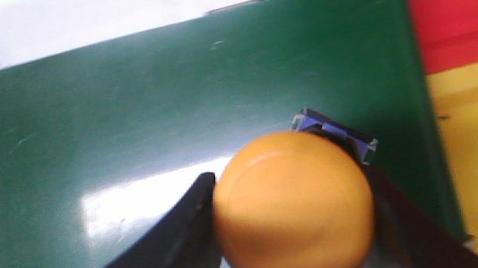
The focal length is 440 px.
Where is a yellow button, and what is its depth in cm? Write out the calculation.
Position in the image: (295, 205)
Edges: (214, 215), (373, 215)
Size in the image = 373 - 214 = 159 px
True size: about 3.3 cm
Depth = focal length * true size / size in the image = 440 * 3.3 / 159 = 9.1 cm
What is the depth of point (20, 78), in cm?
25.0
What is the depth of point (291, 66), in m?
0.235
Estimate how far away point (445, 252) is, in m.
0.074
